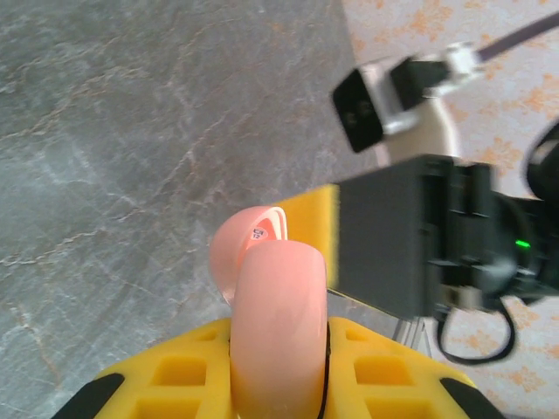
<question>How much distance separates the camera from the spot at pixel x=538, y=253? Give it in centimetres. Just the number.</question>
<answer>17.2</answer>
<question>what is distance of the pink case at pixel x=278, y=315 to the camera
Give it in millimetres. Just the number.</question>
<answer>65</answer>
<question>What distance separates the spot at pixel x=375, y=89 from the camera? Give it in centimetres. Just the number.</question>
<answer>17.3</answer>
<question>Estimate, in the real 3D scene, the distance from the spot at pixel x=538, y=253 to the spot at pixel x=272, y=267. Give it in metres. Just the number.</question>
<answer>0.169</answer>
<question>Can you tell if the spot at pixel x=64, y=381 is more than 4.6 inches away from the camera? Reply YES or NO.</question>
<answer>YES</answer>
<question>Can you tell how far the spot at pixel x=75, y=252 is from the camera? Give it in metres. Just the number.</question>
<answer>0.159</answer>
